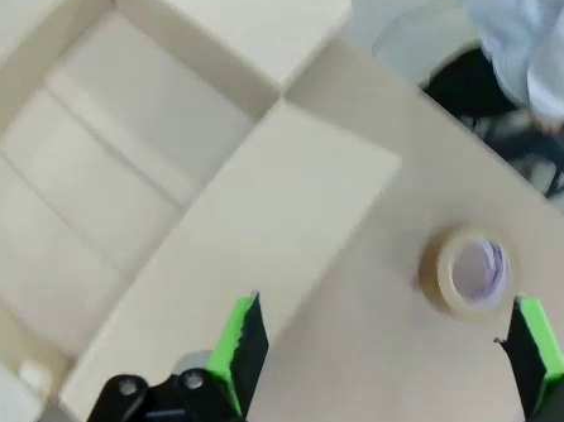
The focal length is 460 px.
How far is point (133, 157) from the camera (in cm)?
45.1
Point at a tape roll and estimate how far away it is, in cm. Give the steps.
Position in the image: (469, 274)
Endpoints: (456, 316), (485, 230)
Span in the image = √((485 − 456)² + (316 − 230)²) = 91 px
Physical span ≈ 10.4 cm
Distance = focal length × physical span / span in the image = 460 × 10.4 / 91 = 52.6 cm
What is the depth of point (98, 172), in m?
0.440
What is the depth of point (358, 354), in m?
0.470
